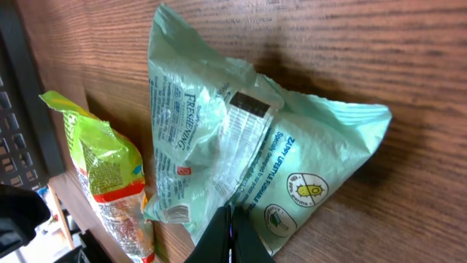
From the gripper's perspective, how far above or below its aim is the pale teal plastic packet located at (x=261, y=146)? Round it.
up by 4 centimetres
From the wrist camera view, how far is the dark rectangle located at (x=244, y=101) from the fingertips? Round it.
5 centimetres
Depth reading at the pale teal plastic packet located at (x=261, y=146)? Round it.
7 centimetres
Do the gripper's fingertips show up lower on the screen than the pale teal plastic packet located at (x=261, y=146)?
yes
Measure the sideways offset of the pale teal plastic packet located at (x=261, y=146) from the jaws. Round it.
right by 1 centimetre
